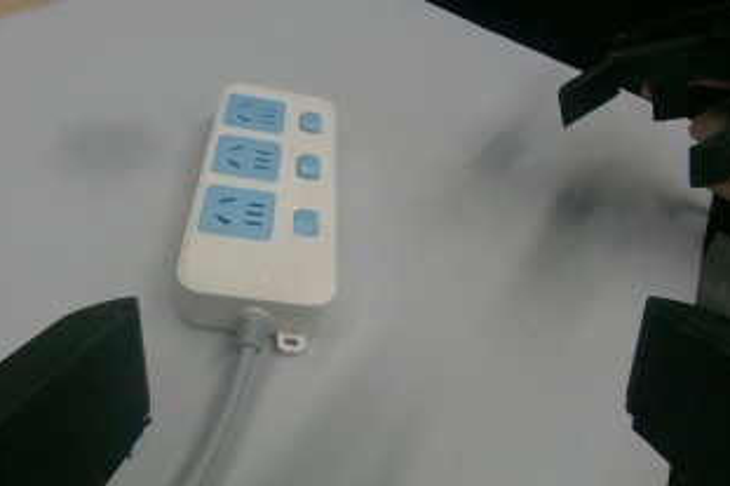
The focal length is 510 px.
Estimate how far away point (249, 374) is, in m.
0.22
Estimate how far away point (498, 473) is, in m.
0.22
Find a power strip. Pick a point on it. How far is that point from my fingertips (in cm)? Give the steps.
Where the fingertips would meet: at (386, 311), depth ≈ 11.2 cm
Power strip: at (259, 250), depth ≈ 23.2 cm
Ahead = object depth − fingertip depth = 23.2 − 11.2 = 12.0 cm
Right of the fingertips ≈ -4.6 cm
Down from the fingertips ≈ -2.1 cm
Distance = √(ahead² + right² + down²) = √(12.0² + (-4.6)² + (-2.1)²) = 13.0 cm
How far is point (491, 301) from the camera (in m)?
0.28
